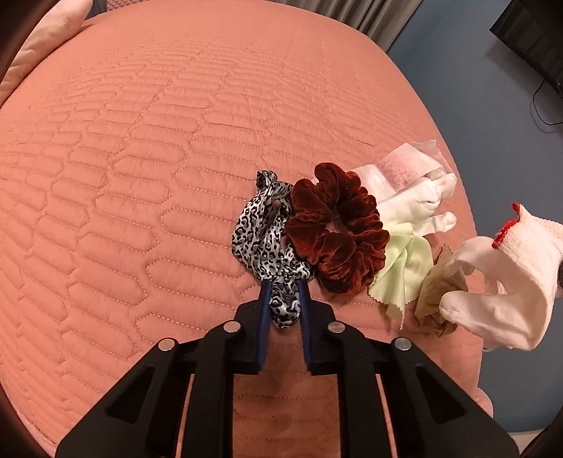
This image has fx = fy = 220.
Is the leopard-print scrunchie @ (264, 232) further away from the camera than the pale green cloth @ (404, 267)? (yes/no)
No.
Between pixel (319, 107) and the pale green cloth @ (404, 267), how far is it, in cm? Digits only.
18.7
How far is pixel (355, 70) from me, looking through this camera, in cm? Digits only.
31.2
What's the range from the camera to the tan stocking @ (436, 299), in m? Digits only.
0.133
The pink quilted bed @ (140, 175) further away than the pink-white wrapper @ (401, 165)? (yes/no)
No.
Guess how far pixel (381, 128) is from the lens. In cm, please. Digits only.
23.8
